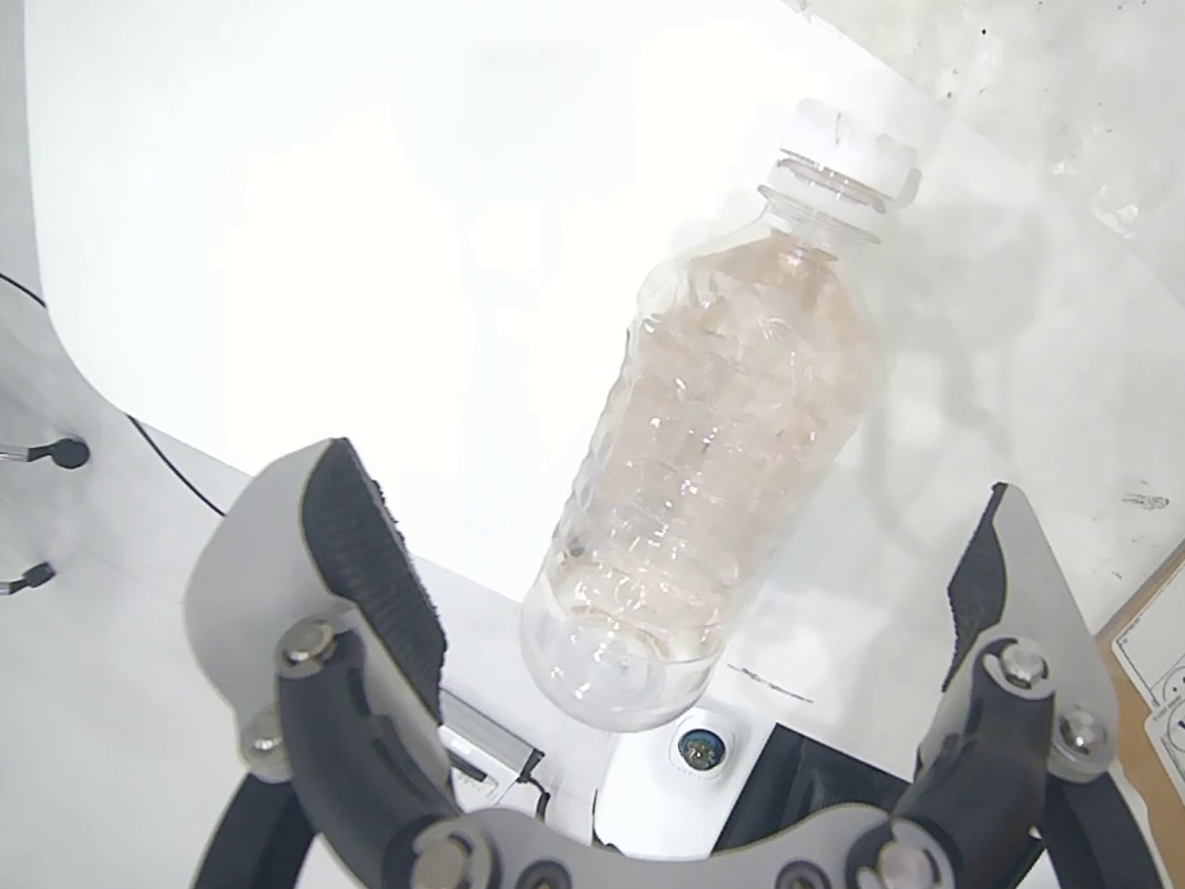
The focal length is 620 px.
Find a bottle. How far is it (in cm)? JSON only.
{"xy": [752, 355], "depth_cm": 15.2}
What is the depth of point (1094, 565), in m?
0.20
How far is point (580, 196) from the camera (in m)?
0.19
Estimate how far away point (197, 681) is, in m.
1.44
